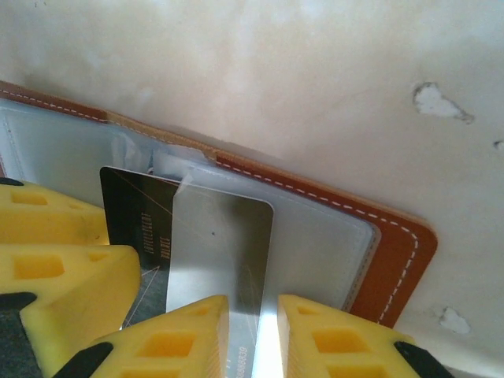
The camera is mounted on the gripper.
1. Tell me which way, left or right, the TCP should go for the dark card near (130, 209). Tell me briefly.
Left for the dark card near (130, 209).
2. Before approaching the silver card near (220, 244), how far must I move horizontally and vertically to be lined up? Measure in mm. Tell me briefly.
10 millimetres left and 18 millimetres up should do it.
3. How far in the gripper's pointing direction does the silver card near (220, 244) lie beyond the fingertips? Measure in mm. Tell me briefly.
The silver card near (220, 244) is 8 millimetres ahead.
4. From the hand camera, give the dark card near (130, 209)'s vertical offset from the gripper centerline. Measure in mm. Tell me briefly.
Target offset 25 millimetres up.
5. How far is it, along the gripper's heading, from the fingertips to the dark card near (130, 209)? Measure in mm. Tell me briefly.
Roughly 17 millimetres.
